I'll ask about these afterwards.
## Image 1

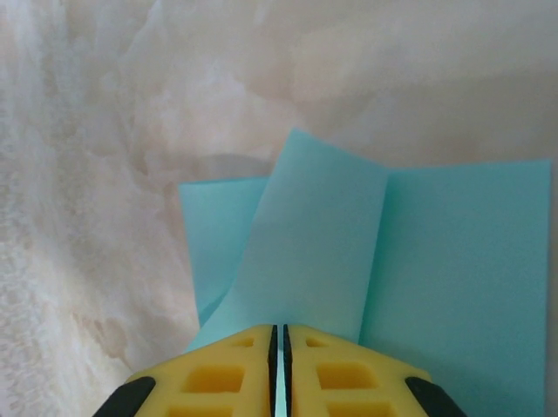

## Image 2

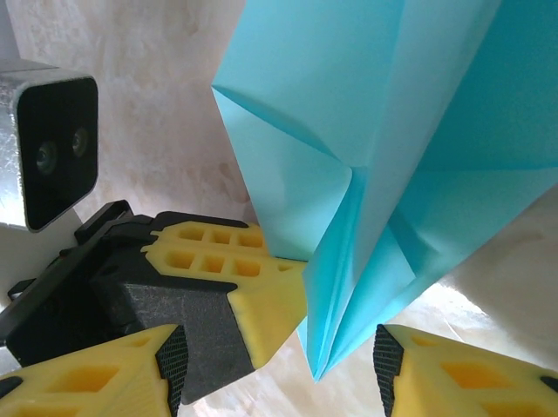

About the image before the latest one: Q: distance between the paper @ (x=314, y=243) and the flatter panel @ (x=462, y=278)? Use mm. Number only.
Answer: 33
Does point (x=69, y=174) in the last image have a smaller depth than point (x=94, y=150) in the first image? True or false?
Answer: true
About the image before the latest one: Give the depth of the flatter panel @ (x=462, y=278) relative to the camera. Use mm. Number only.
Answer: 68
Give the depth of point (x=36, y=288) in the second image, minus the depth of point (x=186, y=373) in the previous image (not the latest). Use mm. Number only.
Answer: 38
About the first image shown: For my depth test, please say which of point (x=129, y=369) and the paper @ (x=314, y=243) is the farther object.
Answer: point (x=129, y=369)
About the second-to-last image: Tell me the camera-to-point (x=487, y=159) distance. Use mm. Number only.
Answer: 63
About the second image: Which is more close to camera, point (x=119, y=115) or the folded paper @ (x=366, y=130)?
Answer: folded paper @ (x=366, y=130)
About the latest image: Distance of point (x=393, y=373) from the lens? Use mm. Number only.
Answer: 79
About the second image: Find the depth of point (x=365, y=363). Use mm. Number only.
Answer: 136
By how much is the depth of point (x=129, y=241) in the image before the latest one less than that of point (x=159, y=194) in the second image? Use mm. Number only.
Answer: 85
